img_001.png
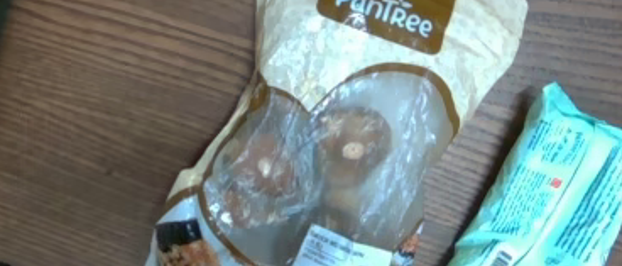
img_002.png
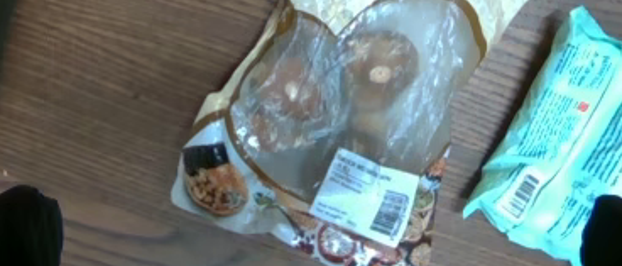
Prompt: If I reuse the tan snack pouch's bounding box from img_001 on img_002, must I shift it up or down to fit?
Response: Up.

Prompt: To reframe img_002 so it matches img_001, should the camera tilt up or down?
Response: Up.

